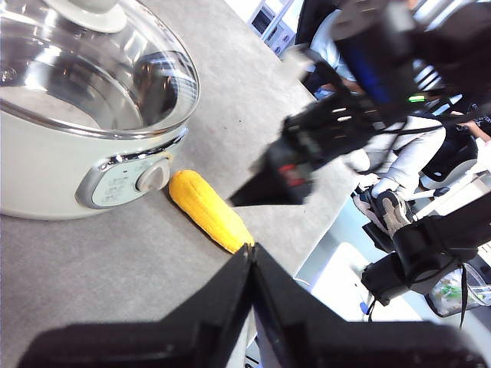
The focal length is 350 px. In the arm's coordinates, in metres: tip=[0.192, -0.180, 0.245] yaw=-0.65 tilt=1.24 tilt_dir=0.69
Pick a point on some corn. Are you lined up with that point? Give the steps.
Corn: pixel (208, 210)
Spot straight below the gripper: below the picture
Offset right in the picture ≈ 0.067 m
Offset up in the picture ≈ 0.217 m
Picture right, in the arm's axes = (cos(yaw), sin(yaw)) = (cos(-0.65), sin(-0.65)) = (0.796, -0.605)
Picture up, in the arm's axes = (-sin(yaw), cos(yaw)) = (0.605, 0.796)
Move = offset right × picture right + offset up × picture up = 0.067 × (0.796, -0.605) + 0.217 × (0.605, 0.796) = (0.185, 0.132) m
Goal = tip + move = (0.192, -0.180) + (0.185, 0.132) = (0.377, -0.048) m
Distance to move = √(0.185² + 0.132²) = 0.227 m
Lined up (within 0.02 m)? 0.227 ≥ 0.02, so no
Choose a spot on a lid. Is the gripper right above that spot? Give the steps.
Lid: pixel (93, 70)
Spot straight below the gripper: below the picture
Offset right in the picture ≈ -0.112 m
Offset up in the picture ≈ 0.313 m
Picture right, in the arm's axes = (cos(yaw), sin(yaw)) = (cos(-0.65), sin(-0.65)) = (0.796, -0.605)
Picture up, in the arm's axes = (-sin(yaw), cos(yaw)) = (0.605, 0.796)
Move = offset right × picture right + offset up × picture up = -0.112 × (0.796, -0.605) + 0.313 × (0.605, 0.796) = (0.100, 0.317) m
Goal = tip + move = (0.192, -0.180) + (0.100, 0.317) = (0.292, 0.137) m
Distance to move = √(0.100² + 0.317²) = 0.332 m
Lined up (within 0.02 m)? 0.332 ≥ 0.02, so no
